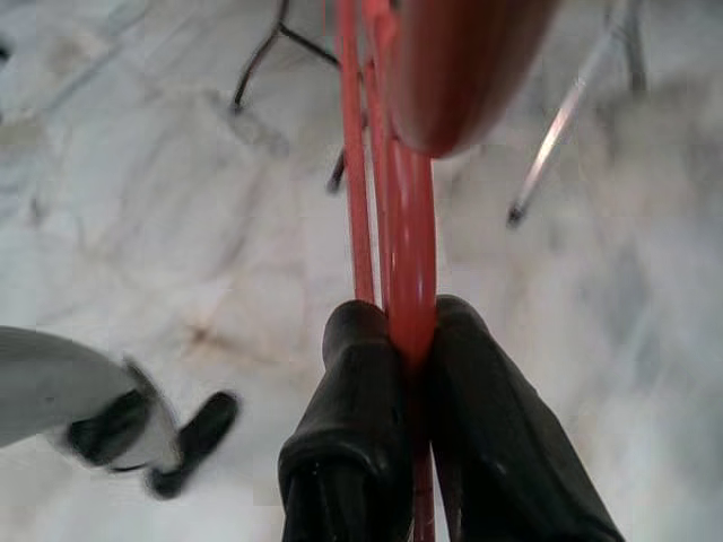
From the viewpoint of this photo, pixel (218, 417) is 77.3 cm away.
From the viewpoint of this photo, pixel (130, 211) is 110.0 cm away.
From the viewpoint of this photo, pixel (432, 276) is 7.7 cm away.
